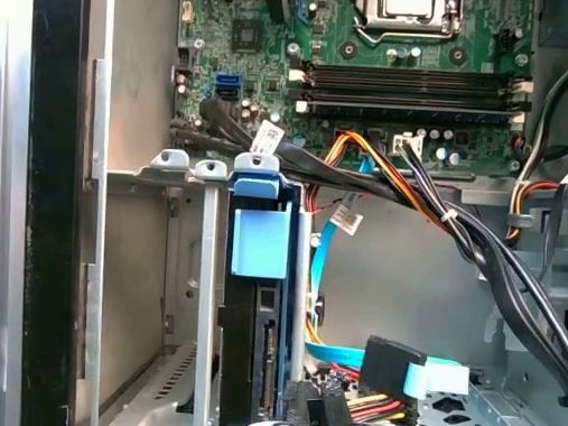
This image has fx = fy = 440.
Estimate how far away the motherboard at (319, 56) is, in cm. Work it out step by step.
Actual span ≈ 24.3 cm
Opposite edges: (178, 50), (529, 67)
Apparent span = sqrt((529 - 178)^2 + (67 - 50)^2) = 351 px
Depth = focal length * actual span / apparent span = 440 * 24.3 / 351 = 30.5 cm
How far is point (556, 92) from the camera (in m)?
0.30
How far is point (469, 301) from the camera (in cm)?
33.1
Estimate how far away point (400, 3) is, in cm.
30.0
